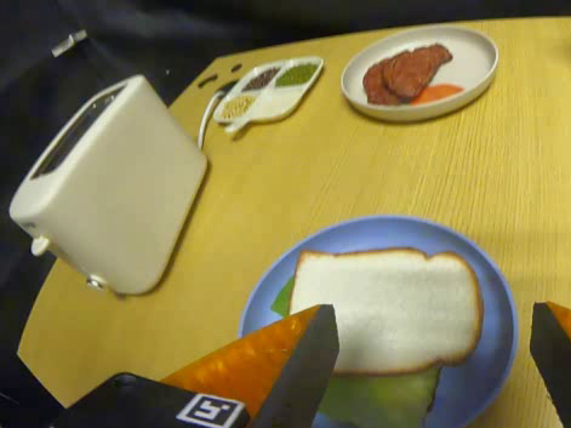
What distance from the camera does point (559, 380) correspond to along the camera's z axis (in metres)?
0.098

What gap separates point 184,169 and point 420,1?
48.3cm

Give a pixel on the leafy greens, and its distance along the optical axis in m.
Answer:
(383, 403), 0.220 m

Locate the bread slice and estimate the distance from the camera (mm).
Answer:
[389,307], 249 mm

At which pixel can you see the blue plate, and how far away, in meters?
(487,370), 0.200 meters

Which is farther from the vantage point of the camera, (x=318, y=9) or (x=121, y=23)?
(x=121, y=23)

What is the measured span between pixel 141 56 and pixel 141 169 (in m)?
0.687

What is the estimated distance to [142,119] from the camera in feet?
1.308

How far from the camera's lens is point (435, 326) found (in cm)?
22.7

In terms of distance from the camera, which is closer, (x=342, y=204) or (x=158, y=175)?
(x=342, y=204)

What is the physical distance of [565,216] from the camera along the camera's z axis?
9.78 inches

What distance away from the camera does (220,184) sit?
473mm

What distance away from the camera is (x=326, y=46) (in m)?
0.633

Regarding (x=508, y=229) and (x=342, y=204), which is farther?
(x=342, y=204)

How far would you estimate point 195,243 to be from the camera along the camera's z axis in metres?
0.423

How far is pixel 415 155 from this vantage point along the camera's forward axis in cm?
36.5

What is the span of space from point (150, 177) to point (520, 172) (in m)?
0.364

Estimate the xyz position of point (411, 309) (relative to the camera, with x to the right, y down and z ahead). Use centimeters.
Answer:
(7.6, 7.2, 24.1)

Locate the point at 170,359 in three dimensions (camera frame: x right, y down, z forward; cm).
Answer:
(-11.8, 15.1, 33.6)

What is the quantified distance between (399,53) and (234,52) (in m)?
0.483
